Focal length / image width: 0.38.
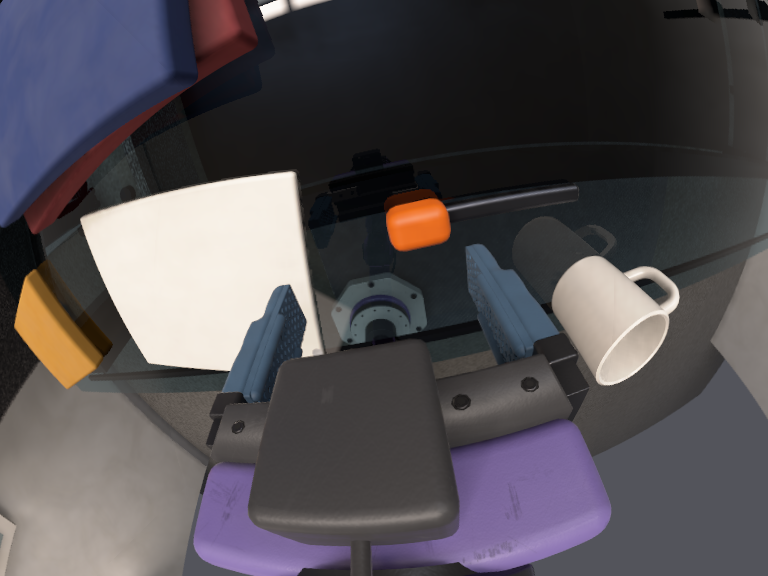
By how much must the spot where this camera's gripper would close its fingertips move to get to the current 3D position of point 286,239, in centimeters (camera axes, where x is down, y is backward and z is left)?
(-3.1, -2.7, 6.3)

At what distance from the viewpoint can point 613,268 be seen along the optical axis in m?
0.19

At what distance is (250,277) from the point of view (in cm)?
20.0

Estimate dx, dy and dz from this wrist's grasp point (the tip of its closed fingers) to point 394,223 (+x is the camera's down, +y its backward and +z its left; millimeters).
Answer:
(-36, -8, -8)

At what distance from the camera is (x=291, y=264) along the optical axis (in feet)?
0.64

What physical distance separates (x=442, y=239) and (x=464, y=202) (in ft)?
0.10

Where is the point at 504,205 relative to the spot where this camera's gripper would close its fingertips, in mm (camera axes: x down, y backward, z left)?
(-53, -17, -80)

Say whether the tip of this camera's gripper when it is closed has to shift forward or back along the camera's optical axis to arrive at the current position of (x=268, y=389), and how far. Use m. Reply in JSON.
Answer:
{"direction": "back", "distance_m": 0.052}

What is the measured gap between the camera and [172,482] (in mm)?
1538

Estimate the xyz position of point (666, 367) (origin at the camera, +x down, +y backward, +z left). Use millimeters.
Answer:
(728, -1723, -2588)

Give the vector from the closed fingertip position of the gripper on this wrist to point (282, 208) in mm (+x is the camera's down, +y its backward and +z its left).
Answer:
(-49, -15, 62)

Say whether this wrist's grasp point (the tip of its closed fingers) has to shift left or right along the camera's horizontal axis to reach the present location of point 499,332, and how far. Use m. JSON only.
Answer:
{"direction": "right", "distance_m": 0.048}

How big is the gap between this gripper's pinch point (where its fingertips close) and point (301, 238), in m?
0.07

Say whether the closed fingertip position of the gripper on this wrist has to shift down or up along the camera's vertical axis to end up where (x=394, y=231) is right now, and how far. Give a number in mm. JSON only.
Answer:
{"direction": "up", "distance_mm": 32}

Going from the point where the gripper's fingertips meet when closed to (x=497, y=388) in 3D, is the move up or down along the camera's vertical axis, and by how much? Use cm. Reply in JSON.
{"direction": "down", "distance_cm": 2.5}

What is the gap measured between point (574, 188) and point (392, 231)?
5.28 inches

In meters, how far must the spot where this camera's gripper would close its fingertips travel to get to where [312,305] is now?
0.08

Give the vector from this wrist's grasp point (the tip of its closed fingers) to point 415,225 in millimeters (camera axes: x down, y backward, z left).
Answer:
(-35, -7, -20)

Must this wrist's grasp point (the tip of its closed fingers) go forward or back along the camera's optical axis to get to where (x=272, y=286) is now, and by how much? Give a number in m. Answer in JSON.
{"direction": "forward", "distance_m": 0.047}
